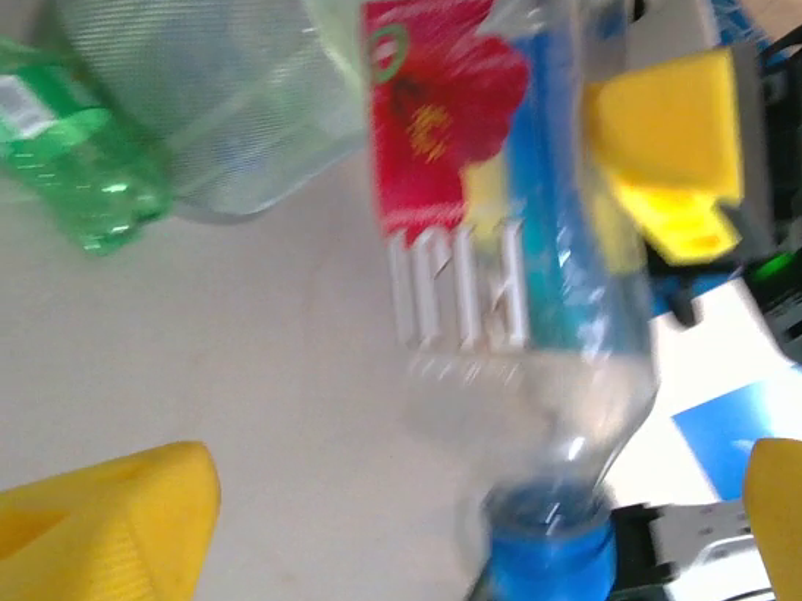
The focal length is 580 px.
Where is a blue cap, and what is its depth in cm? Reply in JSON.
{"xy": [546, 550], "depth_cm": 13.2}
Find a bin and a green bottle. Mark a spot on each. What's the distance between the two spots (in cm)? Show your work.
Bin: pixel (222, 52), depth ≈ 33.9 cm
Green bottle: pixel (66, 147), depth ≈ 31.2 cm
Difference in the image plane ≈ 9.6 cm
Depth difference = 33.9 - 31.2 = 2.7 cm
Straight-line distance = sqrt(difference in the image plane^2 + depth difference^2) = sqrt(9.6^2 + 2.7^2) = 10.0 cm
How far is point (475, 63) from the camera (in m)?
0.12
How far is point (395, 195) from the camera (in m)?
0.13
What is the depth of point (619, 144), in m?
0.12
